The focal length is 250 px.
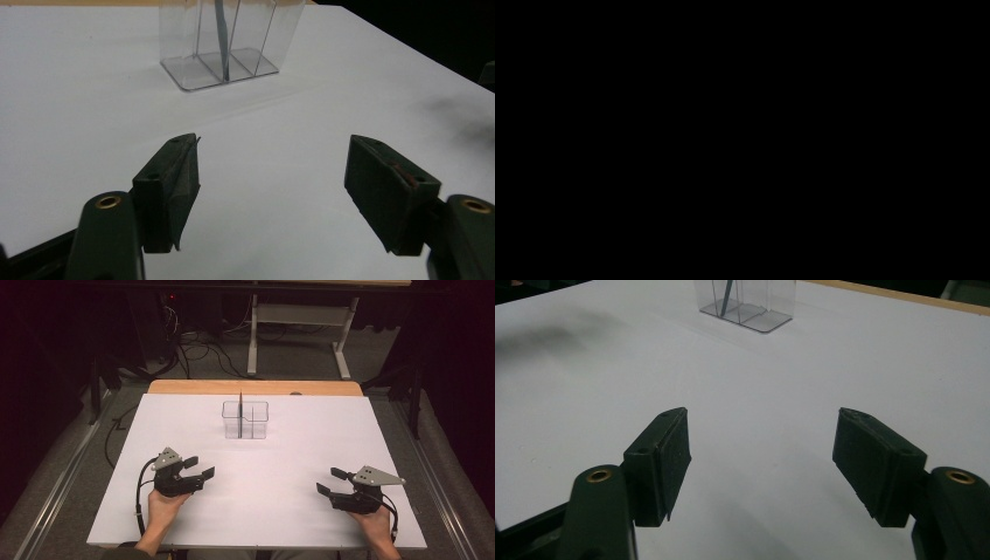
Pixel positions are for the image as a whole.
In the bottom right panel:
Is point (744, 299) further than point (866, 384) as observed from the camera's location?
Yes

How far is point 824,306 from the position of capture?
348mm

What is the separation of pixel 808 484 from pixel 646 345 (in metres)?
0.246

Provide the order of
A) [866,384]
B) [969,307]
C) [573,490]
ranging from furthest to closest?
1. [969,307]
2. [866,384]
3. [573,490]

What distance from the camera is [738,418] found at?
0.205 meters

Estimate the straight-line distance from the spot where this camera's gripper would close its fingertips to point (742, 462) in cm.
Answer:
6.6

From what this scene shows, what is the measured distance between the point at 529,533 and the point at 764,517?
111 millimetres

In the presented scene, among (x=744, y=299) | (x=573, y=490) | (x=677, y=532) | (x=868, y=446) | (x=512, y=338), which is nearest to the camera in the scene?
(x=573, y=490)

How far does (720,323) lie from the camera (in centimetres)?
33.1

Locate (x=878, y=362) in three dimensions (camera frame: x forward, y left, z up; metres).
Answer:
(0.249, -0.135, 0.058)

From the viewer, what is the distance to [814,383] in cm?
23.2

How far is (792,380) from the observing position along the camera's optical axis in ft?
0.772

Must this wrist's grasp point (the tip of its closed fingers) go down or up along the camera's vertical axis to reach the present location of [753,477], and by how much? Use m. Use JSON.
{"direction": "down", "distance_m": 0.029}

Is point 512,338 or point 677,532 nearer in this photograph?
point 677,532

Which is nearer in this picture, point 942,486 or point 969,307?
point 942,486

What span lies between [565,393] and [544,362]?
80 millimetres

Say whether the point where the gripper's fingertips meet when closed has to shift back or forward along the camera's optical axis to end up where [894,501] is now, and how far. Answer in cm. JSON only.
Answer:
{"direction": "back", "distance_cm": 3.6}

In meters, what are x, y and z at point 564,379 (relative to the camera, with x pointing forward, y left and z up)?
(0.258, 0.182, 0.042)

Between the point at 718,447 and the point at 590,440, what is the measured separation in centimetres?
10.2

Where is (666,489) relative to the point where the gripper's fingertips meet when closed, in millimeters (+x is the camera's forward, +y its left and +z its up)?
(-35, 32, -13)

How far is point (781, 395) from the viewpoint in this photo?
221 millimetres

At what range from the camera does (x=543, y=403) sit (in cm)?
23.4

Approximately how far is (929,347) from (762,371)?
176 mm

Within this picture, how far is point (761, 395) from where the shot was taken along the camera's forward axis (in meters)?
0.223

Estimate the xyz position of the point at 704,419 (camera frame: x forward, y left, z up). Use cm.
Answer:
(20.6, 3.0, 0.1)

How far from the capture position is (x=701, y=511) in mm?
151

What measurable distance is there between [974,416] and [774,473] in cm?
16.2
